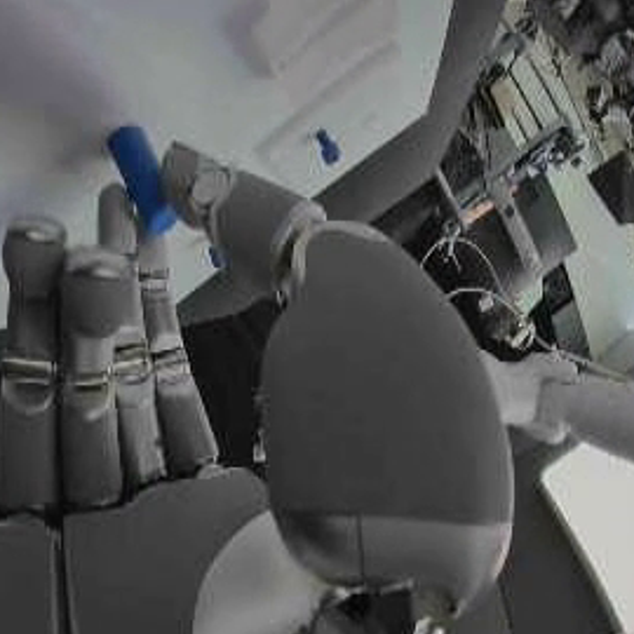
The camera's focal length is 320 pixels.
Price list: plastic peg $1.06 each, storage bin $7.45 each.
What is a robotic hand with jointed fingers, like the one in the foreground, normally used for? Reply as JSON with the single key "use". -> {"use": "grasping and handling objects"}
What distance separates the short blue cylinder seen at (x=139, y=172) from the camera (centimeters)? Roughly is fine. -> Around 10 centimeters
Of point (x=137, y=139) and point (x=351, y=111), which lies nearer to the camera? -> Point (x=137, y=139)
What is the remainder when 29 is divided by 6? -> The remainder is 5
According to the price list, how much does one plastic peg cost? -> $1.06 each
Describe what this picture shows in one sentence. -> A grey robotic hand with jointed fingers is seen close up near a blue cylinder, with a pale surface behind it and cluttered equipment and cables to the right.
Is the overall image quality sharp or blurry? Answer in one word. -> Blurry
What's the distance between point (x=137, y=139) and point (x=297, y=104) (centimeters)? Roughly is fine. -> Around 11 centimeters
